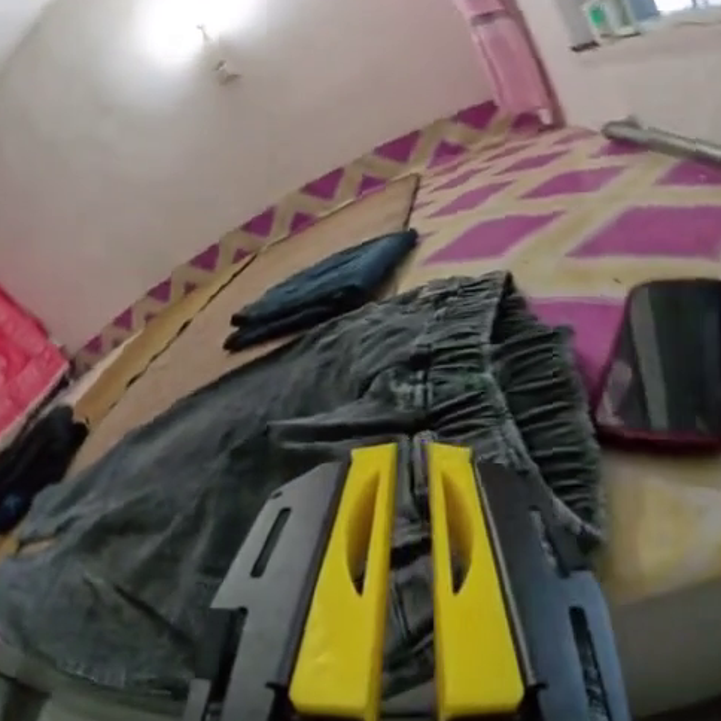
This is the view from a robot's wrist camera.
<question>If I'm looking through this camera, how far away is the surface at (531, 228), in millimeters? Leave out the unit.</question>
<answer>599</answer>
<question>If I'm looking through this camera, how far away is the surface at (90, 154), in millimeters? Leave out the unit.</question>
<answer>2308</answer>
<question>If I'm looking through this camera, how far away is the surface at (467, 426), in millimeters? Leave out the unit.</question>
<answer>242</answer>
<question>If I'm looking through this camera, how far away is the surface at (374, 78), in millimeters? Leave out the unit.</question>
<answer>1896</answer>
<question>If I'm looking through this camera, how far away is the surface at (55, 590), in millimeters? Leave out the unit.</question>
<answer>400</answer>
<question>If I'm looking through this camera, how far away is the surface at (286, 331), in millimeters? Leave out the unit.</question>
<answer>708</answer>
